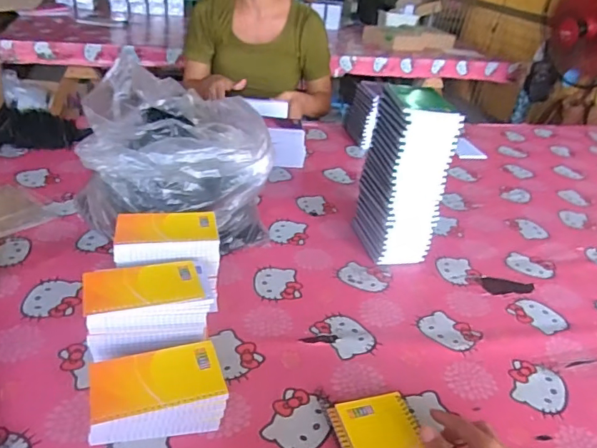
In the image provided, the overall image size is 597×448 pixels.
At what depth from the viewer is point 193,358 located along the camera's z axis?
0.539m

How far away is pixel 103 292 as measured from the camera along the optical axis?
1.829ft

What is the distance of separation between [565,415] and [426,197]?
13.85 inches

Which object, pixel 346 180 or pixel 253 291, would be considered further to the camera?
pixel 346 180

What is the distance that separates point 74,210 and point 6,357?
36.7cm

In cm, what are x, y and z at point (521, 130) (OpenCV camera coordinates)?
(73.1, -30.8, 159.6)

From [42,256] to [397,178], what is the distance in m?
0.569

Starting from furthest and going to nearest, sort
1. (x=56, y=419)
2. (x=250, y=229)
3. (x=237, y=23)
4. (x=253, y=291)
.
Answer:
(x=237, y=23), (x=250, y=229), (x=253, y=291), (x=56, y=419)

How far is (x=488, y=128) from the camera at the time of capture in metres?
1.553

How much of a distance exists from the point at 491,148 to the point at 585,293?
2.198 feet

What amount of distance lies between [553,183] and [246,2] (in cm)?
99.4

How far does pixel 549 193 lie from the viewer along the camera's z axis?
1.187 m

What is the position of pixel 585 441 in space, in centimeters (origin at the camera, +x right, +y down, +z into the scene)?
(33.7, 25.5, 57.0)

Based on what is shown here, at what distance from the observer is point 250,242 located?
0.828m

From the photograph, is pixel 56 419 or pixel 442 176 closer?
pixel 56 419

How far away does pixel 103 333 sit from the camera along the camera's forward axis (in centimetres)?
55.7

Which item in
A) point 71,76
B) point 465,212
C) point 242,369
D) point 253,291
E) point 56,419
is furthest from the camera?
point 71,76

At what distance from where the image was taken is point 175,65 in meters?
2.202

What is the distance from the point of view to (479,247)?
36.20 inches

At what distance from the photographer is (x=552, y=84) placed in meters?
2.419

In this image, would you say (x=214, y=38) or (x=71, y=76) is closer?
(x=214, y=38)

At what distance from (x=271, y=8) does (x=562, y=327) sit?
45.43 inches

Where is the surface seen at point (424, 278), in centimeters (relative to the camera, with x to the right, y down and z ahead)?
(21.2, 9.2, 81.8)
